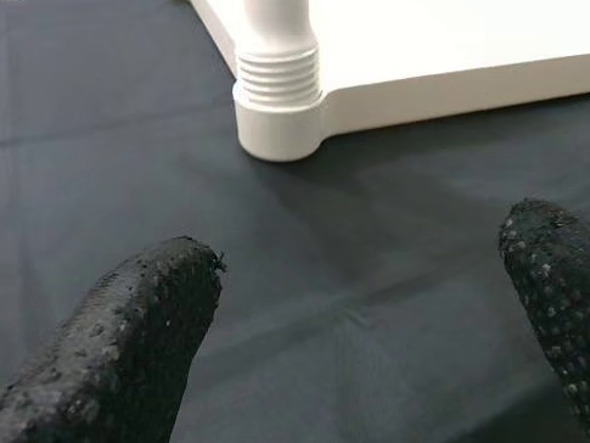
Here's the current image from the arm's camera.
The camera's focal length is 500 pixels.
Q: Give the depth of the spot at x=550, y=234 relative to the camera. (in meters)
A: approx. 0.08 meters
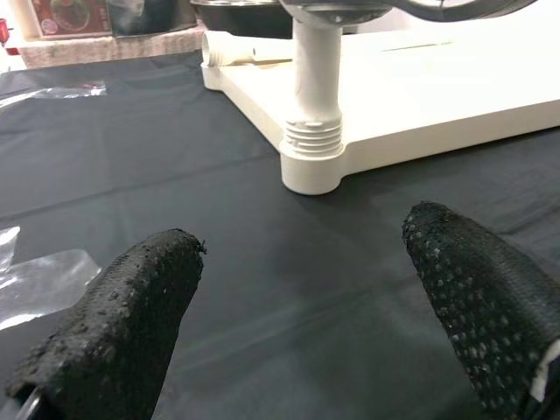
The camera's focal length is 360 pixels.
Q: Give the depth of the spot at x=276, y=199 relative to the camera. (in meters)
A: approx. 0.30 meters
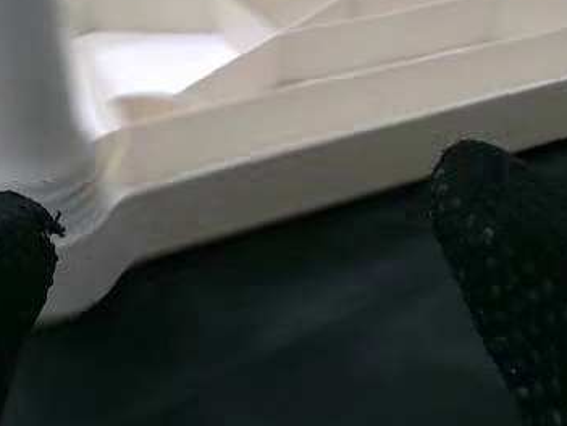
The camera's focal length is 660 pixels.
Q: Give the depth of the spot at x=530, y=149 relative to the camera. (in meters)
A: approx. 0.32 meters
